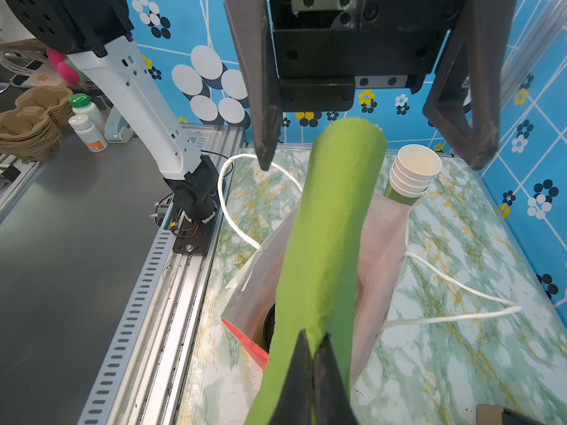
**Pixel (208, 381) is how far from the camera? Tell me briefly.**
406 mm, roughly.

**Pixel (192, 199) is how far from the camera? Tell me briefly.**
474 mm, roughly.

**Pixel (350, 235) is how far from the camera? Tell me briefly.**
96 mm, roughly.

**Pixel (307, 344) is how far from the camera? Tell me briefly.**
80 mm, roughly.

